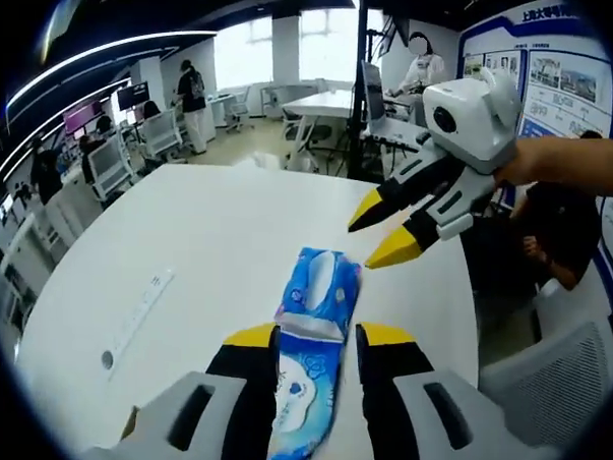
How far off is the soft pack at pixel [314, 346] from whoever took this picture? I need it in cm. 24.3 cm
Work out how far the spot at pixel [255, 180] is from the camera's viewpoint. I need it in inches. 24.9 in
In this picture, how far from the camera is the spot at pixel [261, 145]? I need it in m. 3.203 m
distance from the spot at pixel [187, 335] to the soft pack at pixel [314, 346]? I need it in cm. 20.7 cm
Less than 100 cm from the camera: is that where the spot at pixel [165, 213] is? yep
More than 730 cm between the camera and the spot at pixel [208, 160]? nope
